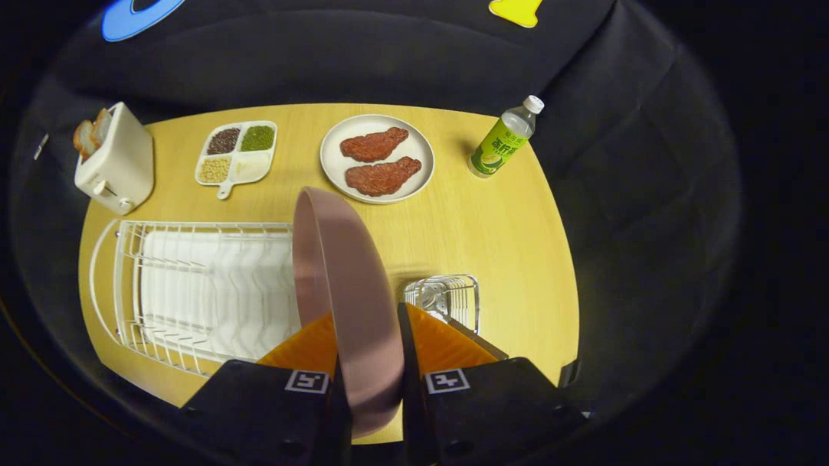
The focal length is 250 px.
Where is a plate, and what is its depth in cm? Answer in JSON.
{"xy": [362, 124], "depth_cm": 46.8}
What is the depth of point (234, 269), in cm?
31.7
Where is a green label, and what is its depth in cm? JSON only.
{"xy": [499, 145], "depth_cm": 37.9}
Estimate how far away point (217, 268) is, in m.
0.313
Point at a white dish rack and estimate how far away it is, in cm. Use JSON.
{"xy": [202, 273], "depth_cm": 30.4}
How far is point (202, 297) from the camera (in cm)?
28.8
